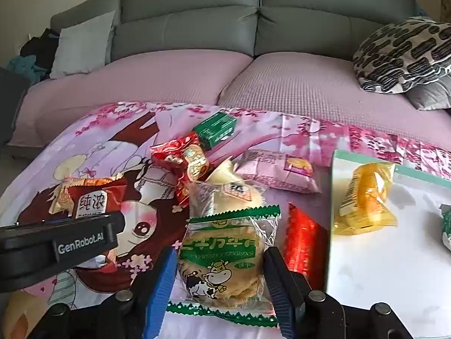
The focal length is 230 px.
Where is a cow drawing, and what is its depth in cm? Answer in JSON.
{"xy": [216, 275], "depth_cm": 11.2}
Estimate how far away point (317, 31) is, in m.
0.704
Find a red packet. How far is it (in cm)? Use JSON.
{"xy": [303, 245], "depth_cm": 19.0}
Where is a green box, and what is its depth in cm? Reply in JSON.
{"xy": [215, 129], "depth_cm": 34.2}
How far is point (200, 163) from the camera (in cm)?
26.6
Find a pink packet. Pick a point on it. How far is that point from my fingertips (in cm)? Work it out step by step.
Where the fingertips would meet: at (219, 254), depth ≈ 12.9 cm
Pink packet: at (278, 170), depth ≈ 25.7 cm
Forward = object depth − fingertip depth = 25.7 − 12.9 = 12.8 cm
Right of the fingertips ≈ 6.8 cm
Down from the fingertips ≈ -6.0 cm
Straight-line distance = √(forward² + right² + down²) = √(12.8² + 6.8² + (-6.0)²) = 15.7 cm
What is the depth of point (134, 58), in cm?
87.8
